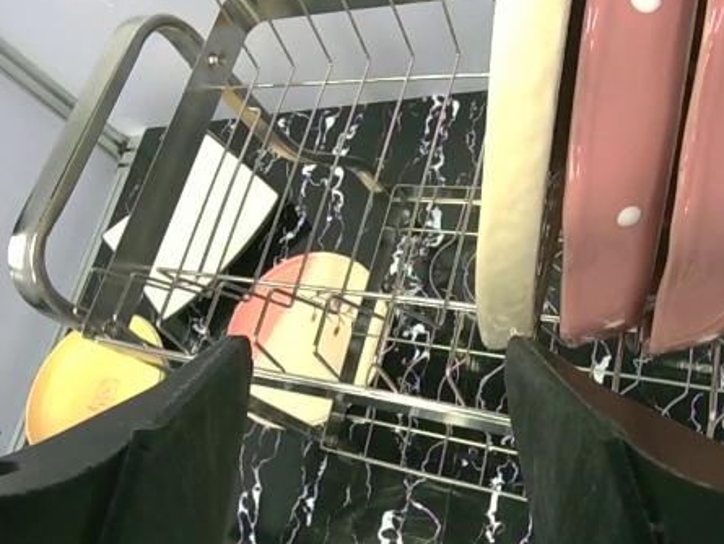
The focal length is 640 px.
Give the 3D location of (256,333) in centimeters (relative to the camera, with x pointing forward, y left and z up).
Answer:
(74.7, 12.2, -7.1)

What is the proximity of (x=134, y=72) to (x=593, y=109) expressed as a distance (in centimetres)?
87.2

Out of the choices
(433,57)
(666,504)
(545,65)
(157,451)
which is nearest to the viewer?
(666,504)

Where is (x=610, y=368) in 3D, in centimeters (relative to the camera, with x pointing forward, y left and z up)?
(58.0, -23.0, -8.9)

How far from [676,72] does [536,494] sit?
0.338ft

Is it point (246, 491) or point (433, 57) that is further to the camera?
point (433, 57)

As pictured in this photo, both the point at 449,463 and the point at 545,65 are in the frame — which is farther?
the point at 449,463

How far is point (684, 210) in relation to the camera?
0.493ft

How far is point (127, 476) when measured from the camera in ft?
0.259

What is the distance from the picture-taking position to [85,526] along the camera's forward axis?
0.222 feet

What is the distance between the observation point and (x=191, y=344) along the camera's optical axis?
0.806m

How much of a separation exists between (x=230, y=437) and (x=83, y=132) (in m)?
0.272

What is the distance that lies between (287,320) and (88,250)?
1.381ft

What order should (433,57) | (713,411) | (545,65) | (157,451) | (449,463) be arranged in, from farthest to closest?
(433,57), (449,463), (713,411), (545,65), (157,451)

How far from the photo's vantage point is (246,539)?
2.179 ft

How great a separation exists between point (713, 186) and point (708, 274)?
0.083 feet

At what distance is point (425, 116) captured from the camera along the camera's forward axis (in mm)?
806

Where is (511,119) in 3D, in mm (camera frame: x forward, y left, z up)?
(145, -35, 35)

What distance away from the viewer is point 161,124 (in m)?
1.017

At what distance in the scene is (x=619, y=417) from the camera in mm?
92

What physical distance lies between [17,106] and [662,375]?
91.3 centimetres

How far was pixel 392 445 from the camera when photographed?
2.102ft

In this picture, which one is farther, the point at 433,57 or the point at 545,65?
the point at 433,57
